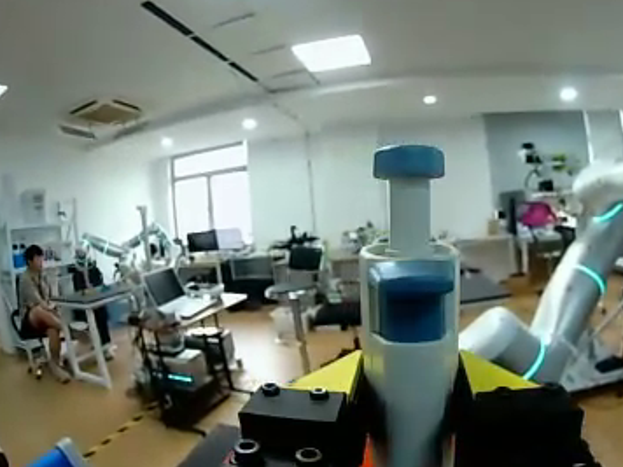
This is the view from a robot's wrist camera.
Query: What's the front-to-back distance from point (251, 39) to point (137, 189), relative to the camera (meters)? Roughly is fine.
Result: Point (137, 189) is farther by 3.1m.
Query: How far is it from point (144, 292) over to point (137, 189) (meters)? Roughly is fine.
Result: 3.7m
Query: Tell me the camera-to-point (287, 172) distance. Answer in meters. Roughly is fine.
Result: 5.5m.
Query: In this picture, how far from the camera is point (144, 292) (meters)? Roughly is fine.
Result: The camera is 2.7m from point (144, 292).
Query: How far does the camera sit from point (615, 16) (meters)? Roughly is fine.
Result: About 1.8m from the camera.
